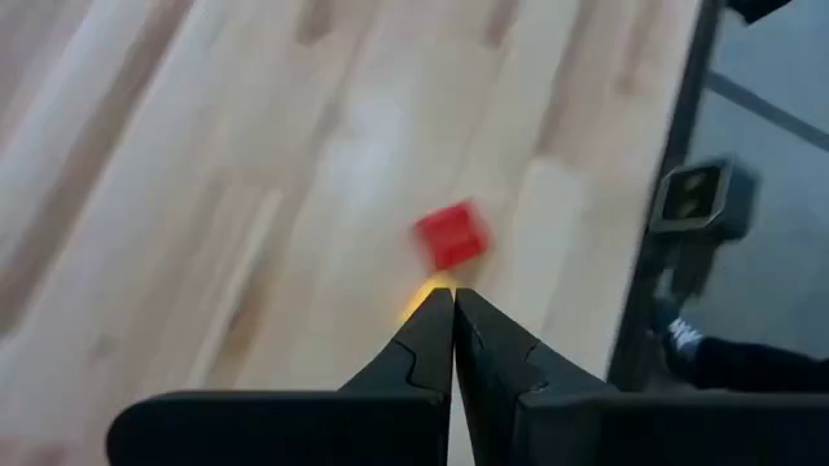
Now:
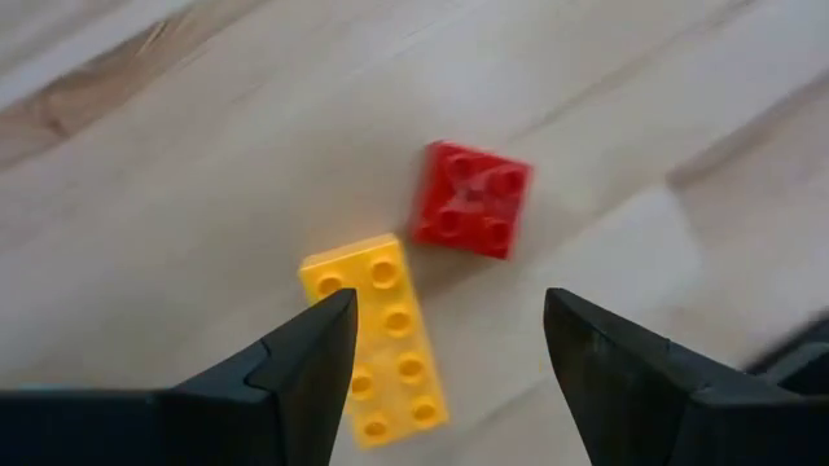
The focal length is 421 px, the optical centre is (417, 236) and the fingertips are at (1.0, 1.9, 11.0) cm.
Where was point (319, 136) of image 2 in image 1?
[359, 260]
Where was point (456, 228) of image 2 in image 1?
[454, 254]
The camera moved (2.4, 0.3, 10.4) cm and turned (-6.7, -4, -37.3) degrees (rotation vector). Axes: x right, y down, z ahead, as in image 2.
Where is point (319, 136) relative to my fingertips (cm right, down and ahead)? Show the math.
Same point in image 1: (359, 260)
Lens distortion: small
Without the rotation = (359, 260) rotated by (6.7, 4, 37.3) degrees = (399, 183)
Shift in x = 399 - 319 = 80 px
Pixels from centre = 399 - 417 = -18 px
Depth = (focal length × move right - pixels from centre × move ahead) / shift = (421 × 2.4 - (-18) × 10.4) / 80 = (1010.4 - (-187.2)) / 80 = 1197.6 / 80 = 15.0 cm
Right of the camera = (x - centre x) × depth / focal length = (319 - 417) × 15.0 / 421 = -3.5 cm
Down from the camera = (y - centre y) × depth / focal length = (136 - 236) × 15.0 / 421 = -3.6 cm
Offset = (right, down, depth) - fingertips = (-3.5, -3.6, 15.0) - (1.0, 1.9, 11.0) = (-4.5, -5.5, 4.0) cm
Between the fingers? no
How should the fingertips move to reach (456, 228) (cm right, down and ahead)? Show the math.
Same point in image 1: (454, 254)
Lens distortion: small, but the shift is too small to rely on once the turn is undone
Depth by eye ≈ 13.7 cm
Right of the camera = (x - centre x) × depth / focal length = (456 - 417) × 13.7 / 421 = 1.3 cm
Down from the camera = (y - centre y) × depth / focal length = (228 - 236) × 13.7 / 421 = -0.3 cm
Offset = (right, down, depth) - fingertips = (1.3, -0.3, 13.7) - (1.0, 1.9, 11.0) = (0.3, -2.2, 2.7) cm
Between the fingers? no
